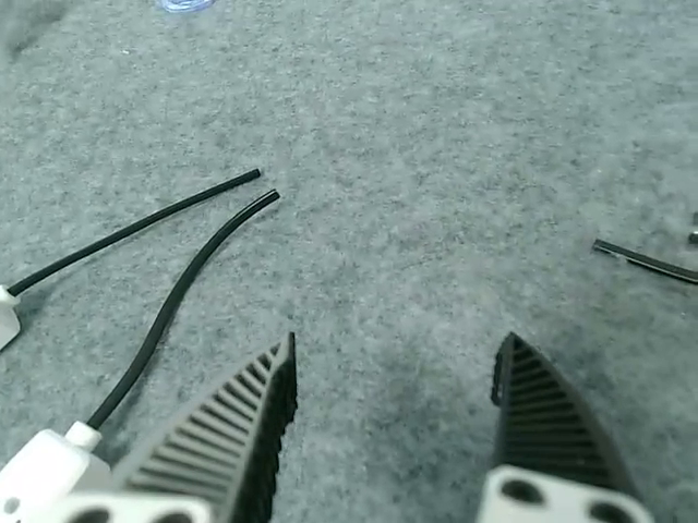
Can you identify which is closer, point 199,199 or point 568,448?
point 568,448

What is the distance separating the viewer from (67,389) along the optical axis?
0.210 meters

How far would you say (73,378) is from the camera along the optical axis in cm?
21.2

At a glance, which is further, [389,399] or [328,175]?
[328,175]

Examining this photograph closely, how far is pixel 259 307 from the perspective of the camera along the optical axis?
0.699 feet

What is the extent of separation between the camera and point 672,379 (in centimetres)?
17.1

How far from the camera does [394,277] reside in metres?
0.211

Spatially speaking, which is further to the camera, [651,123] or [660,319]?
[651,123]

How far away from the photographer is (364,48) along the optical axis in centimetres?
30.3

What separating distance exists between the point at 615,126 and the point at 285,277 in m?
0.174

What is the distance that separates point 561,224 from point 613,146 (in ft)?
0.178

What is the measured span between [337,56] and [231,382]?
0.824 ft

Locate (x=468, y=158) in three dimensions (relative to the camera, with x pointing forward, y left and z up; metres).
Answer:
(0.242, -0.059, 0.051)

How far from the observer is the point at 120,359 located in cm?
21.3

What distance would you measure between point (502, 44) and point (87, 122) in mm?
256

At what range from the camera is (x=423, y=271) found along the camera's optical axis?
21.0cm

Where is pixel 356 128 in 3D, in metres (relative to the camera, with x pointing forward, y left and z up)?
(0.265, -0.005, 0.072)
